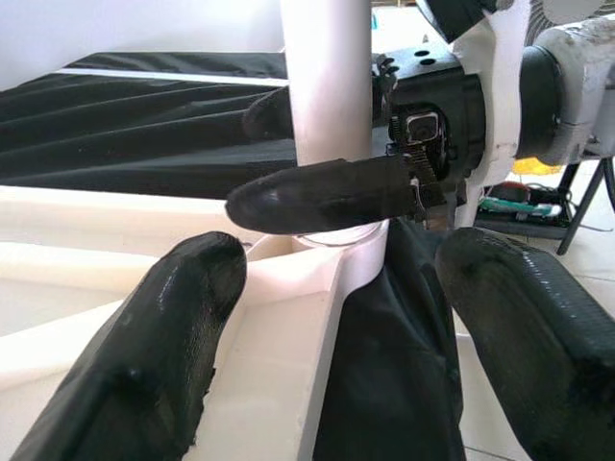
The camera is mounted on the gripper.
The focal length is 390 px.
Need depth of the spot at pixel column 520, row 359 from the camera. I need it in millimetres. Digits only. 67
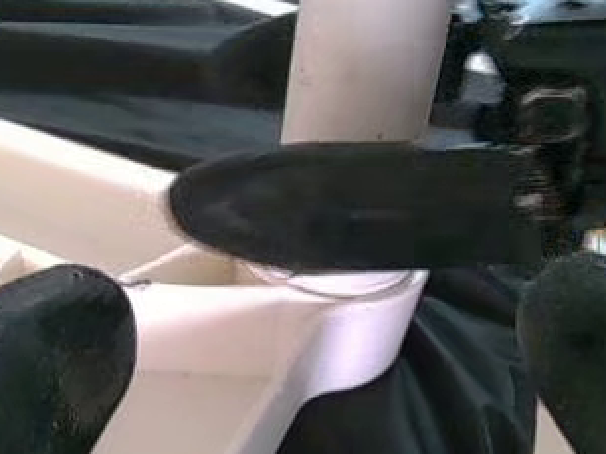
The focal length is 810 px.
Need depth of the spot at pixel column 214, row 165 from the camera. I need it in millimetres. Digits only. 158
